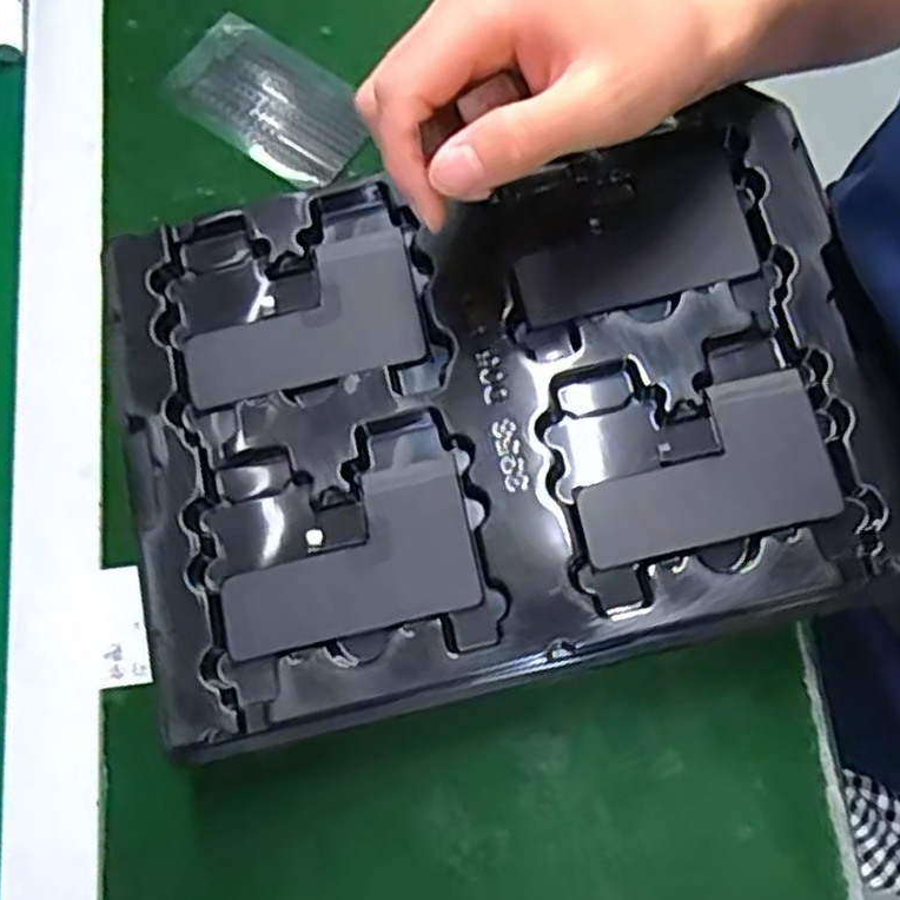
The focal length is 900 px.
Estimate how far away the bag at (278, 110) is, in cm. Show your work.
Opposite edges: (191, 49), (355, 157)
Real size ~ 9.9 cm
Apparent size = sqrt((355 - 191)**2 + (157 - 49)**2) = 196 px
Depth = focal length * real size / apparent size = 900 * 9.9 / 196 = 45.5 cm
